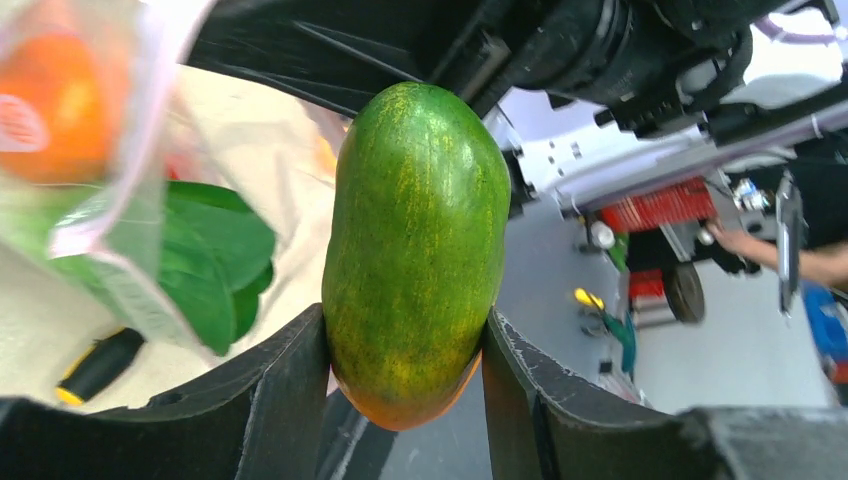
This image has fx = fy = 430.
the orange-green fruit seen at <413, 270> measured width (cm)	4.8
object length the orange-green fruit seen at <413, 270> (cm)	9.8
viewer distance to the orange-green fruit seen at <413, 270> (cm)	10.6
